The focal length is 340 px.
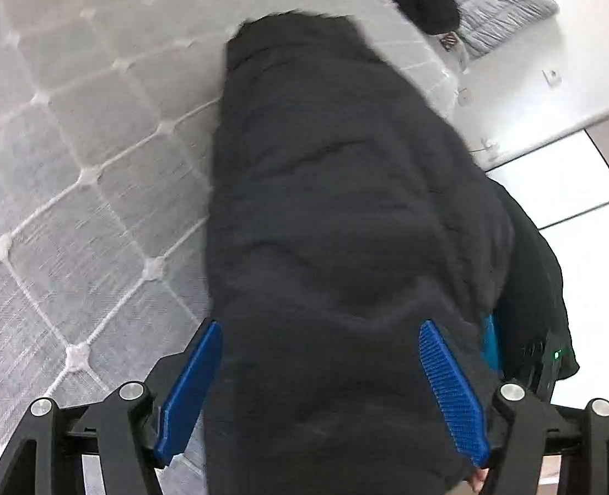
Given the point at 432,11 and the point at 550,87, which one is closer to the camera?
the point at 432,11

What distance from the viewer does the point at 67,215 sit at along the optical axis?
180 mm

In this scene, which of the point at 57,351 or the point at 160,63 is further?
the point at 160,63

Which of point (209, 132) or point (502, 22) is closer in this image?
point (209, 132)

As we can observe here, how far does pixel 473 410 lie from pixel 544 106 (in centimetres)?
216.7

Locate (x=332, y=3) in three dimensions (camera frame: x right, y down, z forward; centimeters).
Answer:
(4.9, -47.3, 53.4)

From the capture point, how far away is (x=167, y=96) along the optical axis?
255 millimetres

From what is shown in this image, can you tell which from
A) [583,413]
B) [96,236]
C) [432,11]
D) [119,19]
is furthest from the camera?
[432,11]

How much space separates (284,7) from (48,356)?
0.512 metres

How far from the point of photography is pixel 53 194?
0.174 m

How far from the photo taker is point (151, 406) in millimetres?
76

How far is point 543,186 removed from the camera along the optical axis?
156.2 cm

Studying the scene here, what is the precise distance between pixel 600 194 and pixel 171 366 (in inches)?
71.62

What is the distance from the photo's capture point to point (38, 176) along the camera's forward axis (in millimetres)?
167

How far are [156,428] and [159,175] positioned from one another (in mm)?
205

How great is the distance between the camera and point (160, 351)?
0.199 m

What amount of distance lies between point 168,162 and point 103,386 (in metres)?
0.168

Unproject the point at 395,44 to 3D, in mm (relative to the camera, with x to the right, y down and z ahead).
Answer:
(217, -490, 698)

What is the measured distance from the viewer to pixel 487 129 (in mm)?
1804

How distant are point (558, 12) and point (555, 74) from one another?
1.261ft

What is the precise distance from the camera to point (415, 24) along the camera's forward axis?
95.4 centimetres

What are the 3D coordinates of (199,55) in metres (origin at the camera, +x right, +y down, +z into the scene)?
(-0.108, -0.191, 0.291)

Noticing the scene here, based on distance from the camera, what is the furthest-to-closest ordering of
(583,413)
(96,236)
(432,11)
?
1. (432,11)
2. (96,236)
3. (583,413)
